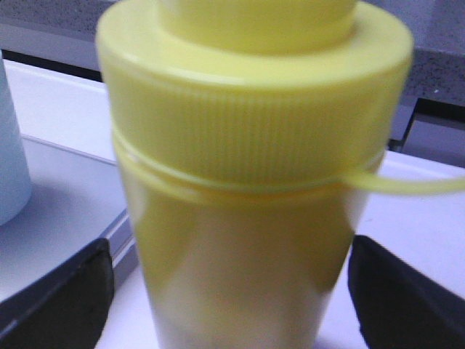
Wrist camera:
I can touch the bottle at pixel column 252, row 107 with my fingertips by moving 0.1 cm right, 5.7 cm up and 3.0 cm back.
